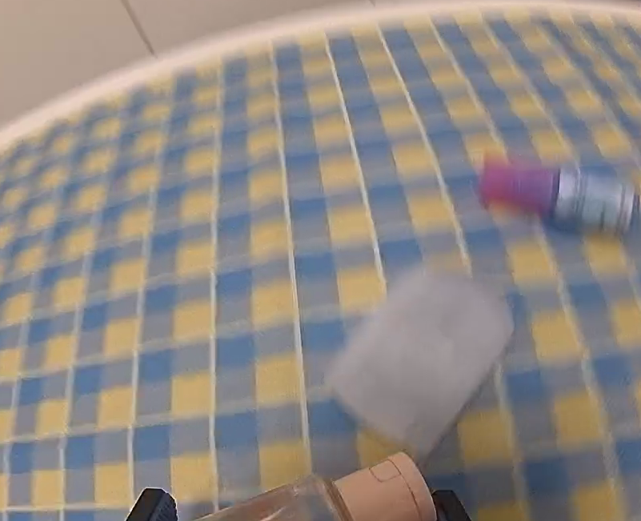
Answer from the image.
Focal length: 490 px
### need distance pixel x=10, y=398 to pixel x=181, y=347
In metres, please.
Somewhere around 0.071 metres.

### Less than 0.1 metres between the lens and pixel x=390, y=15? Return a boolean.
False

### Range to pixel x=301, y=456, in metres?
Pixel x=301, y=456 sits about 0.116 metres away.

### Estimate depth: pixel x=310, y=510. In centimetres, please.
I'd say 8.9 centimetres.

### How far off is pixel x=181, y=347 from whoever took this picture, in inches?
Roughly 5.5 inches from the viewpoint.

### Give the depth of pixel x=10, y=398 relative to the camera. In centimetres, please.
It's about 14.4 centimetres away.

